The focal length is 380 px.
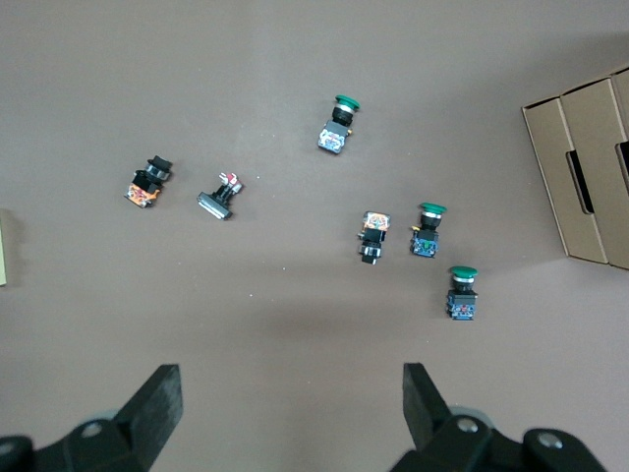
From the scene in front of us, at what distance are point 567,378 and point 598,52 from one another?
0.505 metres

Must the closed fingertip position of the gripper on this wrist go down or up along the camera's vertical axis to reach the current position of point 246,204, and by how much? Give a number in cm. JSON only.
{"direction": "up", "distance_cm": 11.1}

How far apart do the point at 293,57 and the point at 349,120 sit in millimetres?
126

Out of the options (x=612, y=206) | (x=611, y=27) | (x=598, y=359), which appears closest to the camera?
(x=612, y=206)

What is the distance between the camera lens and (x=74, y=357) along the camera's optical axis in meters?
0.607

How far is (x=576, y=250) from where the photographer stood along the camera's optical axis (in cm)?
56.4

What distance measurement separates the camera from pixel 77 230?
1.912ft

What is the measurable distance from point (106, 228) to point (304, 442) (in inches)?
18.42

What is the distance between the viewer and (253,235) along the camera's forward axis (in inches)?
23.05

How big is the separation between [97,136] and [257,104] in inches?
9.69

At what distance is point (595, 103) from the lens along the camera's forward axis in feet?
1.418

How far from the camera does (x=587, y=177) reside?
0.487 m

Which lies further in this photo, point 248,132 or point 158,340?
point 158,340

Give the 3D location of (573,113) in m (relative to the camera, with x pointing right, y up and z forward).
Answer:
(0.320, 0.154, 0.469)

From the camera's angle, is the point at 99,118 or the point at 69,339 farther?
the point at 69,339

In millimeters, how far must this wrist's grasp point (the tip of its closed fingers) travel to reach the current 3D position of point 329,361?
468

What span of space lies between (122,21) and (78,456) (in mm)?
628

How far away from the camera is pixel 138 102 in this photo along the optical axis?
1.845 feet

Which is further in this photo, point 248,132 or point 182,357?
point 182,357

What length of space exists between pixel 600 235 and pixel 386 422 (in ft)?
1.382

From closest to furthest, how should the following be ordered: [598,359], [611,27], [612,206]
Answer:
[612,206], [611,27], [598,359]

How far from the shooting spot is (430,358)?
0.609 meters

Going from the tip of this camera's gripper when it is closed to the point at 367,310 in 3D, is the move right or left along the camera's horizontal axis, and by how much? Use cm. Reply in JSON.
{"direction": "right", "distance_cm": 9.0}

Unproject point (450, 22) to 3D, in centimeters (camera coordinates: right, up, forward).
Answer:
(19.6, 31.5, 55.1)

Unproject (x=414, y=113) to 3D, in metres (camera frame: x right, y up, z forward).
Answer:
(0.145, 0.185, 0.566)

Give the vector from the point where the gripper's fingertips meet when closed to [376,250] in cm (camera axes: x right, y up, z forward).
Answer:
(10.0, 4.1, 40.1)

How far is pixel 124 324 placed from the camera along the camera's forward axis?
601 mm
